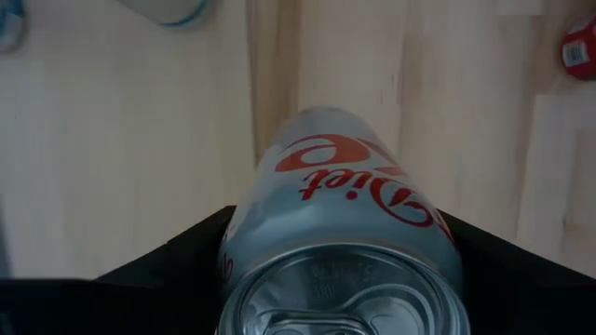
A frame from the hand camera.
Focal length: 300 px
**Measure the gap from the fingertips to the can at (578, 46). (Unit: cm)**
The distance from the fingertips to the can at (578, 46) is 33.5 cm.

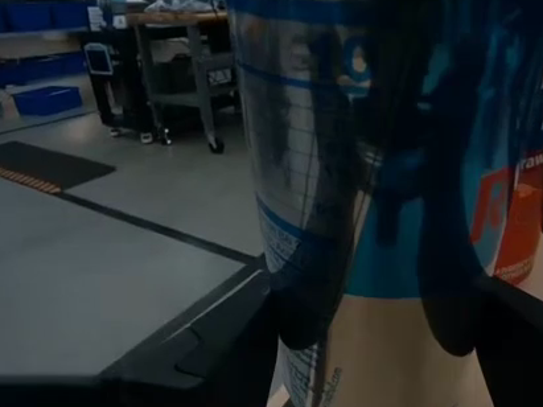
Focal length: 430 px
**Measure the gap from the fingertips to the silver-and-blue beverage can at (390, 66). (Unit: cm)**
The distance from the fingertips to the silver-and-blue beverage can at (390, 66) is 6.4 cm.

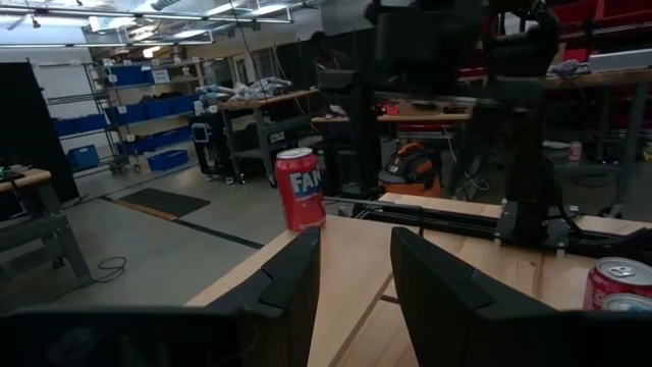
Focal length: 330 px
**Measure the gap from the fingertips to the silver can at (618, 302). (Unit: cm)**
The distance from the fingertips to the silver can at (618, 302) is 34.9 cm.

